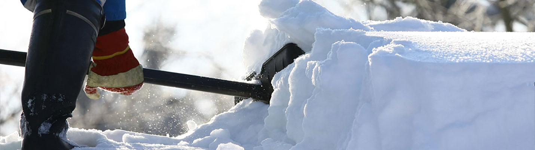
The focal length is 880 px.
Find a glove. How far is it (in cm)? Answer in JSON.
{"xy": [113, 66], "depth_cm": 247.7}
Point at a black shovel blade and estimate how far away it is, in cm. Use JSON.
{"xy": [273, 69], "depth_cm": 314.8}
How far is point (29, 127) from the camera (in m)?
2.094
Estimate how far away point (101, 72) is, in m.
2.488
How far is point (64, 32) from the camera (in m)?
2.093
